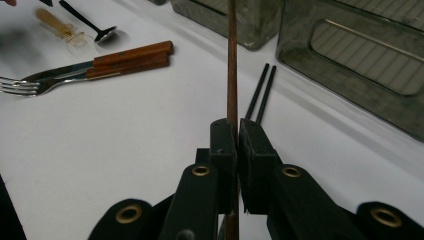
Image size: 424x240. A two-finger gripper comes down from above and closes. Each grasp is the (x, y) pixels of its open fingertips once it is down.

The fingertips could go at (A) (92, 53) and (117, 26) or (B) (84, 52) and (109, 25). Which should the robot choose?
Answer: A

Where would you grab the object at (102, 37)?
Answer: [[87, 47], [128, 29]]

